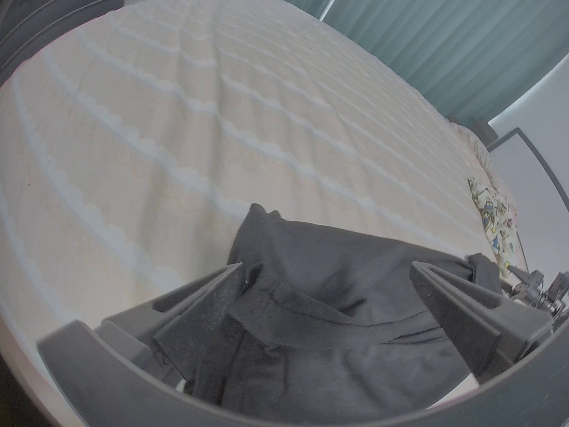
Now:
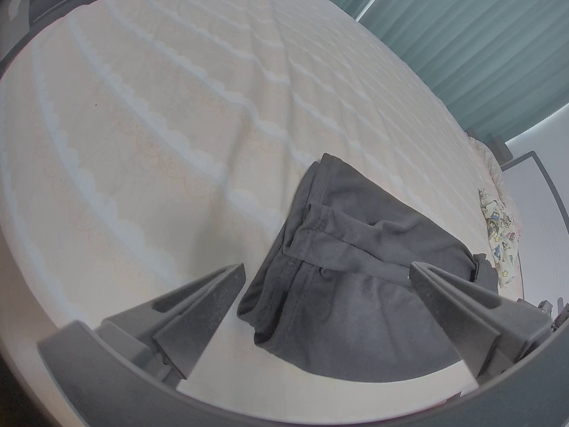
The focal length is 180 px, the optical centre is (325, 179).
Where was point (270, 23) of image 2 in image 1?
[207, 38]
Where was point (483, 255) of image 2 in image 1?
[479, 255]
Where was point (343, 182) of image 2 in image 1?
[285, 232]
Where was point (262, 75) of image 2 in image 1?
[184, 107]
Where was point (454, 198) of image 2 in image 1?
[441, 199]
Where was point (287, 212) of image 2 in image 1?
hidden
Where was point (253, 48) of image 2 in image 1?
[179, 75]
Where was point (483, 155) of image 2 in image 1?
[467, 139]
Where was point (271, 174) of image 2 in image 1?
[191, 240]
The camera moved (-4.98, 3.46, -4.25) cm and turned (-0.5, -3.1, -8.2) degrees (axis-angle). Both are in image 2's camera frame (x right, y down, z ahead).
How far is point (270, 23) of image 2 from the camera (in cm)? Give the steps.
Same point in image 1: (207, 38)
Lens distortion: too large to triangulate
Estimated depth ≈ 28.4 cm
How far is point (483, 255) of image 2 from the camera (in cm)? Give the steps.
Same point in image 1: (479, 255)
Lens distortion: too large to triangulate
Estimated depth ≈ 31.9 cm
